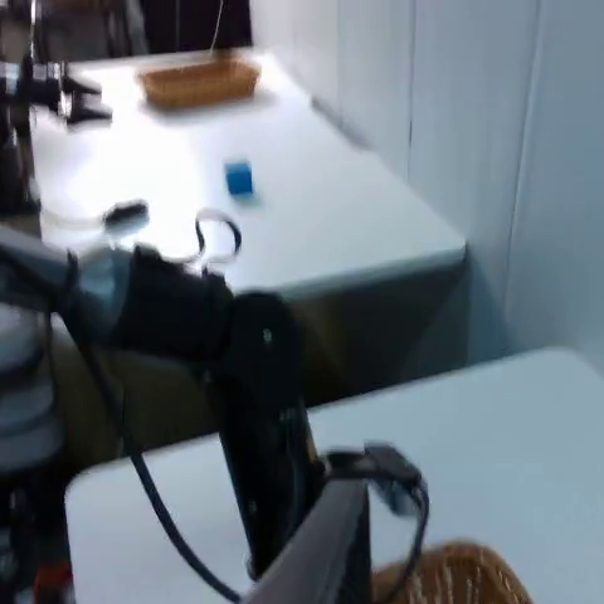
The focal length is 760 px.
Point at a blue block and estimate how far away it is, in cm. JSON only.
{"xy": [238, 176], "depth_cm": 151.4}
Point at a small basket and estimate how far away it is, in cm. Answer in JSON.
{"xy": [199, 81], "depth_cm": 210.2}
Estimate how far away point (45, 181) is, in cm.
152.7
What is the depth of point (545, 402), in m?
1.012
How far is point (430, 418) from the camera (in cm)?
97.3
